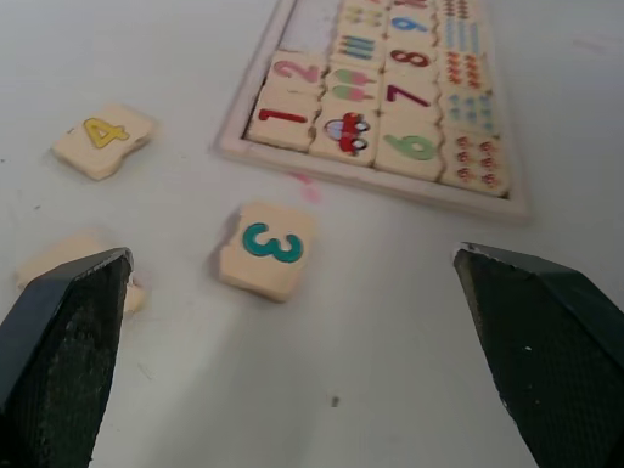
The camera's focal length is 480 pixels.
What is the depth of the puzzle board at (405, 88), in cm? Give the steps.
Physical size ≈ 13.0 cm
Endpoints: (256, 54), (507, 112)
Size in pixels = √((507 − 256)² + (112 − 54)²) = 258 px
Depth = focal length × physical size / size in pixels = 480 × 13.0 / 258 = 24.2 cm
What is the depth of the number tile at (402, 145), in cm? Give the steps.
Physical size ≈ 2.7 cm
Endpoints: (378, 141), (438, 153)
Size in pixels = √((438 − 378)² + (153 − 141)²) = 61 px
Depth = focal length × physical size / size in pixels = 480 × 2.7 / 61 = 21.2 cm
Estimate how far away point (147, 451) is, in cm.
12.3
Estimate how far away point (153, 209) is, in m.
0.176
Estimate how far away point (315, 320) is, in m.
0.153
